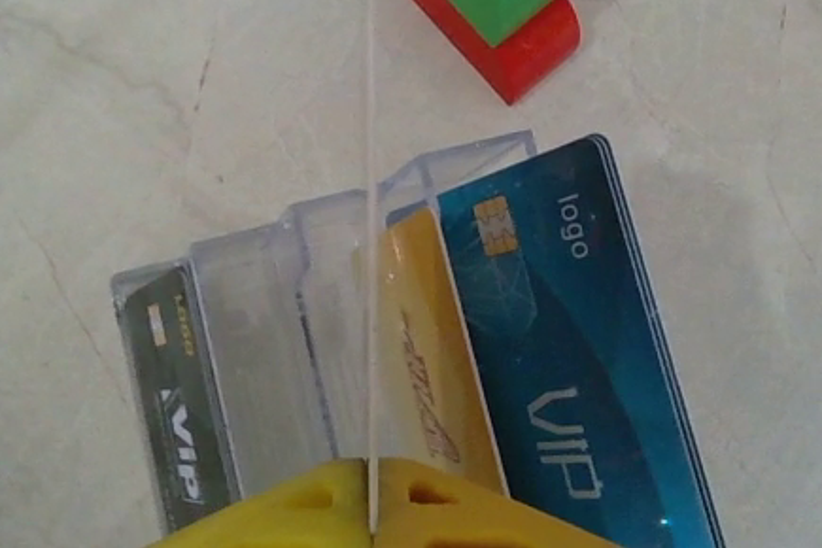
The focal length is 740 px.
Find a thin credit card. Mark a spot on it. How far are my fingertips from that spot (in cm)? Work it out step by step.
Where the fingertips would meet: at (373, 505), depth ≈ 9.3 cm
Thin credit card: at (579, 378), depth ≈ 13.6 cm
Forward = object depth - fingertip depth = 13.6 - 9.3 = 4.3 cm
Right of the fingertips ≈ 3.8 cm
Down from the fingertips ≈ -0.7 cm
Straight-line distance = √(forward² + right² + down²) = √(4.3² + 3.8² + (-0.7)²) = 5.8 cm
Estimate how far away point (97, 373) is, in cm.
22.2
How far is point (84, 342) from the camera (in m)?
0.22
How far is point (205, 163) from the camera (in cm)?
23.5
